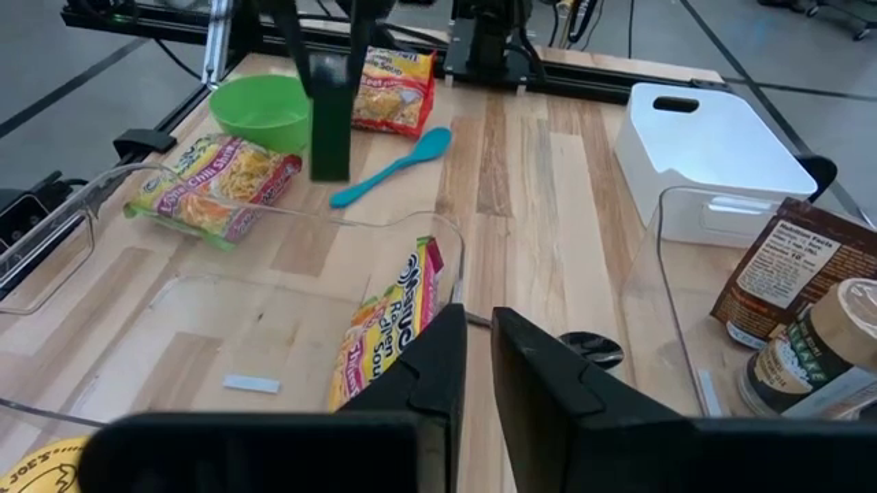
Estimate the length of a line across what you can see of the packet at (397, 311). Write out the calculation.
True size ≈ 10.8 cm
Edges: (331, 389), (442, 259)
Apparent size = √((442 - 331)² + (389 - 259)²) = 171 px
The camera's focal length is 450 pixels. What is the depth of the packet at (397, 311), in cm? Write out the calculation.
Depth = focal length × true size / apparent size = 450 × 10.8 / 171 = 28.4 cm
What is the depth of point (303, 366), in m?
0.333
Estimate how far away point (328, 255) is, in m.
0.411
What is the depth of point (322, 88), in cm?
30.3
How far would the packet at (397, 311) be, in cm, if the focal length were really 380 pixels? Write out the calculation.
Depth = focal length × true size / apparent size = 380 × 10.8 / 171 = 24.0 cm
